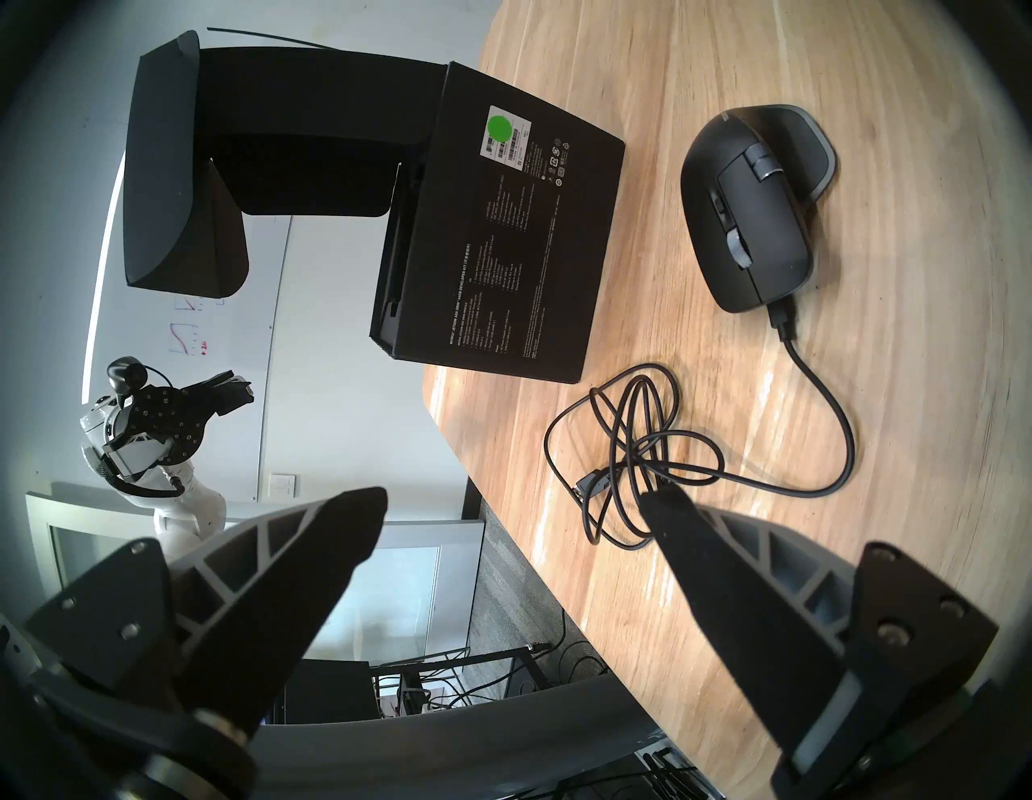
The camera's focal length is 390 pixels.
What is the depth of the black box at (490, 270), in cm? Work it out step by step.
Physical size ≈ 20.7 cm
Endpoints: (471, 369), (525, 92)
Apparent size = √((525 - 471)² + (369 - 92)²) = 282 px
Distance from the camera = focal length · physical size / apparent size = 390 · 20.7 / 282 = 28.6 cm
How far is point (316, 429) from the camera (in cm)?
195.3
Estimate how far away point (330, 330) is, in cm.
192.1
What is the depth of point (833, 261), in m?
0.159
